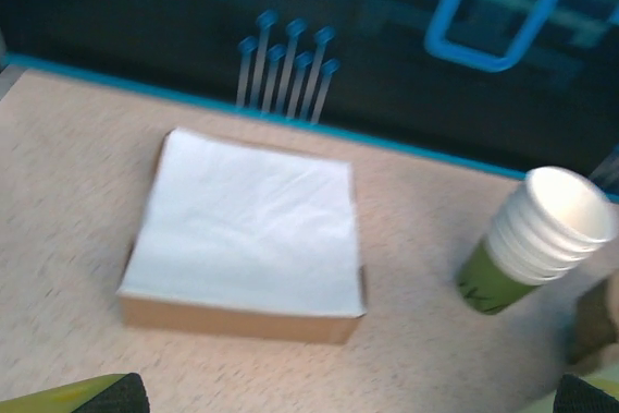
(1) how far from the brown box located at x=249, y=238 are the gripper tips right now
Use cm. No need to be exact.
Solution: 32cm.
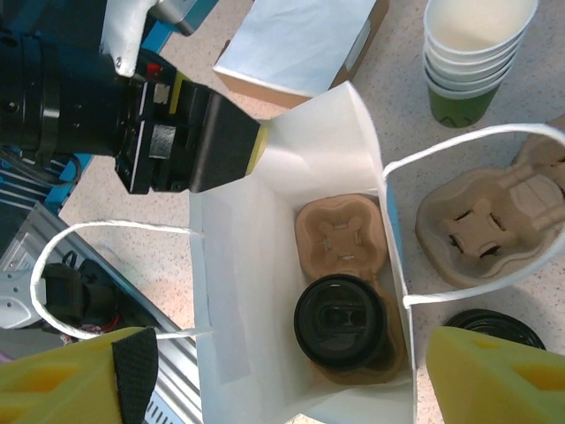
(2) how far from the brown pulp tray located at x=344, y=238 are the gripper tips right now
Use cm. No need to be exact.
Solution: 37cm.
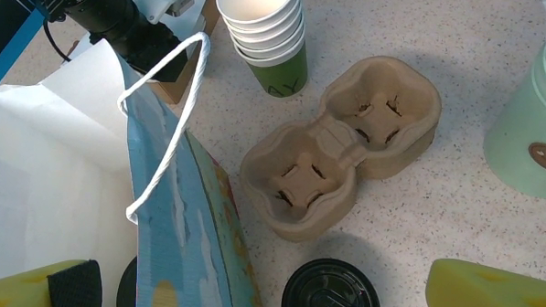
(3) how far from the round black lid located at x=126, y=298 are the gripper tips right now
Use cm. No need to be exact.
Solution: 26cm.
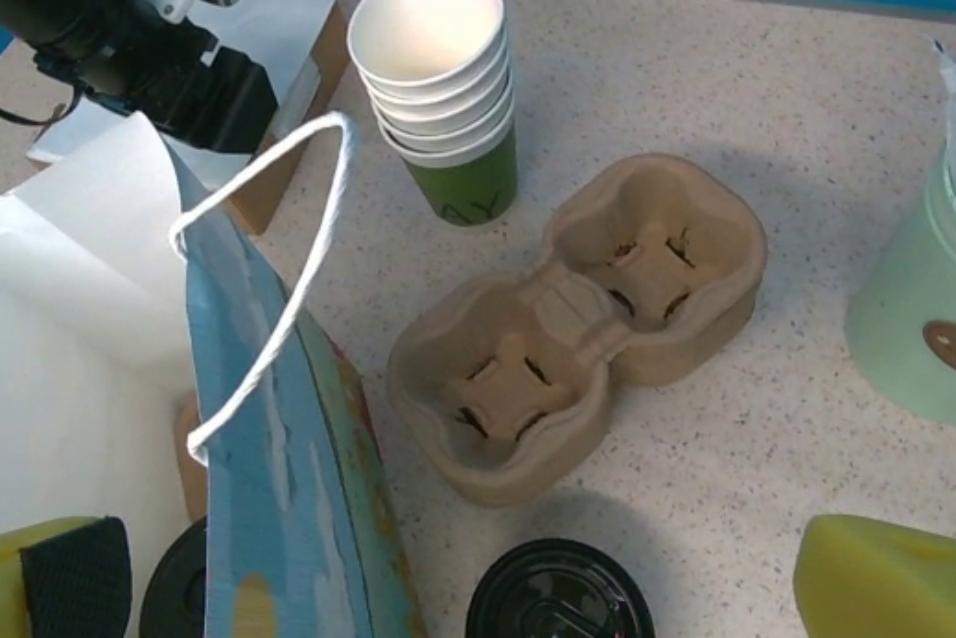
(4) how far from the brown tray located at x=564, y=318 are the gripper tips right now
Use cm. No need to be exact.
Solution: 29cm.
